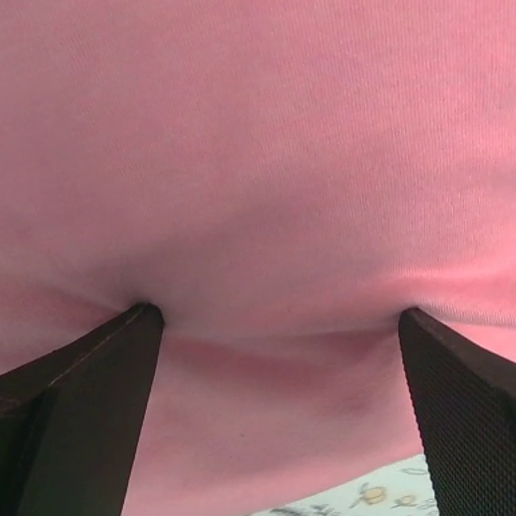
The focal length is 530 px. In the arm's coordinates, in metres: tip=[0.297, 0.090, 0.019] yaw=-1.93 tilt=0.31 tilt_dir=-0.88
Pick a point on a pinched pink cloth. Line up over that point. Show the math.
Pinched pink cloth: pixel (288, 135)
Spot straight below the gripper: (274, 314)
Error right in the image ≈ 0.004 m
Error up in the image ≈ 0.053 m
Image right, in the arm's axes = (cos(yaw), sin(yaw)) = (cos(-1.93), sin(-1.93)) = (-0.352, -0.936)
Image up, in the arm's axes = (-sin(yaw), cos(yaw)) = (0.936, -0.352)
Move = error right * image right + error up * image up = 0.004 * (-0.352, -0.936) + 0.053 * (0.936, -0.352) = (0.048, -0.022) m
Goal = tip + move = (0.297, 0.090) + (0.048, -0.022) = (0.345, 0.068) m
Length of the move = sqrt(0.048^2 + (-0.022)^2) = 0.053 m
Lined up already (within 0.02 m)? 0.053 >= 0.02, so no
